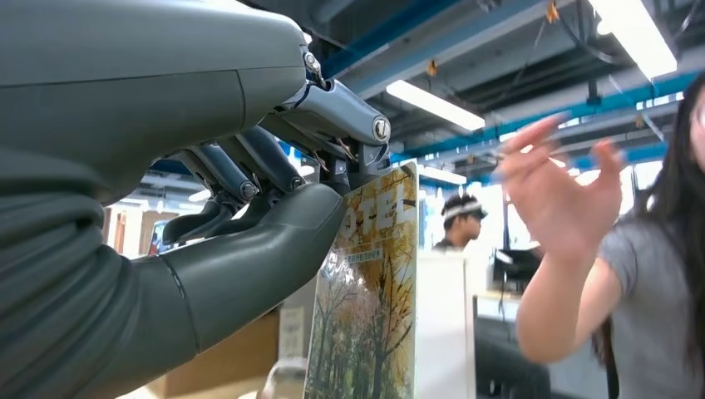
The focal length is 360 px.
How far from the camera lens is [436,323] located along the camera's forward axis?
19.84 inches
